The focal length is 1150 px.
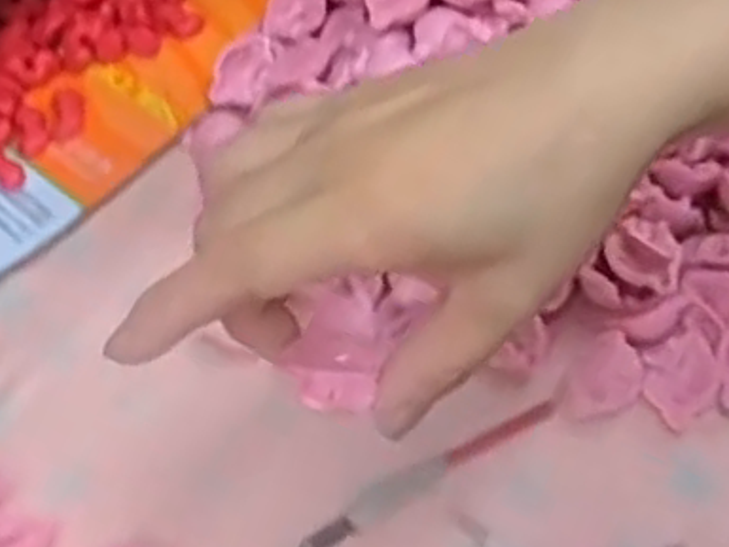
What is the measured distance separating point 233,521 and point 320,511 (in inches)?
1.34

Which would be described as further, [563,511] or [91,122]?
[91,122]

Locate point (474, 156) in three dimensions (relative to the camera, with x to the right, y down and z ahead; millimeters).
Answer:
(27, -29, 290)

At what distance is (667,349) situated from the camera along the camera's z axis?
46.7 cm

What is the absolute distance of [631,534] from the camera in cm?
42.7

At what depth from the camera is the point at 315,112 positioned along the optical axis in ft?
1.026

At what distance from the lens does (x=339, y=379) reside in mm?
321

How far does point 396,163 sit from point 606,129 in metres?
0.055

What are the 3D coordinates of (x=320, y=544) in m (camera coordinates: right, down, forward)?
(-0.017, 0.101, 0.435)

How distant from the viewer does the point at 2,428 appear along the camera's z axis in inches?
18.78

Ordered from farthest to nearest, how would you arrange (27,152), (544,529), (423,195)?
(27,152) → (544,529) → (423,195)

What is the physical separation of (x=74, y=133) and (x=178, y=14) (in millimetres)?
84

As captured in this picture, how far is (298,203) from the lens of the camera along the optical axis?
10.97 inches

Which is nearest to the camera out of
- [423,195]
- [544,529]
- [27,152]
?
[423,195]

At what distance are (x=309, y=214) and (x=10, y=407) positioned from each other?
0.257 meters

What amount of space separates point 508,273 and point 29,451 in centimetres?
26.2

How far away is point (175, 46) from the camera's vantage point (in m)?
0.569

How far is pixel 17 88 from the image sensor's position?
548 millimetres

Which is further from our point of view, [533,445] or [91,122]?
[91,122]

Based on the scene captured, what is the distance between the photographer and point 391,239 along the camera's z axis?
11.07 inches

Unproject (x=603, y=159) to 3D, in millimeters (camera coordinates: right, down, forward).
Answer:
(60, -29, 296)

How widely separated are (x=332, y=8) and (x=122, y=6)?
109 millimetres

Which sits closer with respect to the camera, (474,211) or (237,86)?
(474,211)
